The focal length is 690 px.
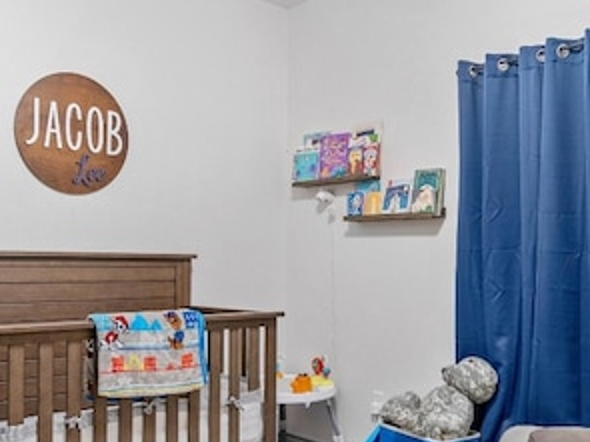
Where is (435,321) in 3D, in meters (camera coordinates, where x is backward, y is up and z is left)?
(-3.37, -0.49, -0.68)

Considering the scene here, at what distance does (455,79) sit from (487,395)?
1490 millimetres

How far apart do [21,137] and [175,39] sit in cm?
106

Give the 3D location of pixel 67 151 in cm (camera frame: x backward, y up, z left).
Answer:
(-324, 33, 109)

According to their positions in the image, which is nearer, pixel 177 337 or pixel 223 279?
pixel 177 337

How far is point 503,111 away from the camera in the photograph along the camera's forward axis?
10.3ft

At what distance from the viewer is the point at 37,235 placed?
312cm

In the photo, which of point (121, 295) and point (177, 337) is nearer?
point (177, 337)

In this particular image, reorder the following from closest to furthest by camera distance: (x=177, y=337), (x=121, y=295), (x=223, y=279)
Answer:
1. (x=177, y=337)
2. (x=121, y=295)
3. (x=223, y=279)

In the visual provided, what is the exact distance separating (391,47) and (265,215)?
1175 millimetres

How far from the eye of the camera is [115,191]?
3422mm

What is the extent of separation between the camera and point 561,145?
9.51 feet

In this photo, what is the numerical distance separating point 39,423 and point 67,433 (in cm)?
12

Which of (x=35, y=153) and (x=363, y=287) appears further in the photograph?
(x=363, y=287)

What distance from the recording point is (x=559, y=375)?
9.24ft

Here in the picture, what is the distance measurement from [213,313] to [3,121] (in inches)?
51.0

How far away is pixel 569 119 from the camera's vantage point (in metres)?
2.90

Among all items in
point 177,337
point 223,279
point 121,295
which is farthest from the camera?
point 223,279

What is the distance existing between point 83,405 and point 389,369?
65.8 inches

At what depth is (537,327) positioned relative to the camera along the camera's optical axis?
9.47ft

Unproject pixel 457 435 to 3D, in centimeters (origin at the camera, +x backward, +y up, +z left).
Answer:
(-292, -92, -69)

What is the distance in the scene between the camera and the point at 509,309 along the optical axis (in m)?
3.04

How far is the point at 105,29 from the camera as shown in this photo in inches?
135
